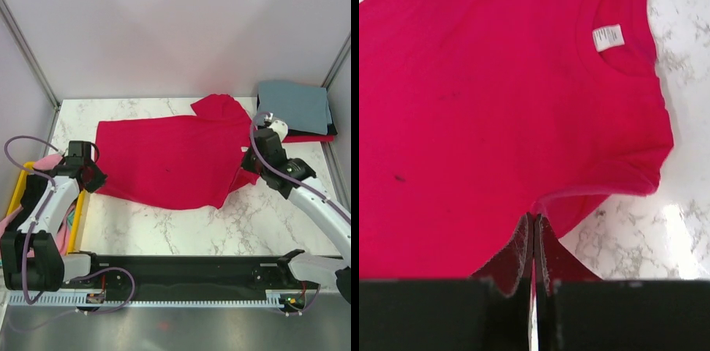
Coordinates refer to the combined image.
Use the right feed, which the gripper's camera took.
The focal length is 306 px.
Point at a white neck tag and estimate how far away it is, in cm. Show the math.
Position in the image: (608, 37)
Edge pixels: (594, 41), (621, 33)
Apparent size = sqrt((621 - 594)^2 + (41 - 33)^2) = 28 px
True size: about 2.9 cm
Depth = focal length * true size / apparent size = 306 * 2.9 / 28 = 31.7 cm
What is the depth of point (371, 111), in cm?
42.9
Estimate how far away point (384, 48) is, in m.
0.425
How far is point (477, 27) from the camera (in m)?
0.380
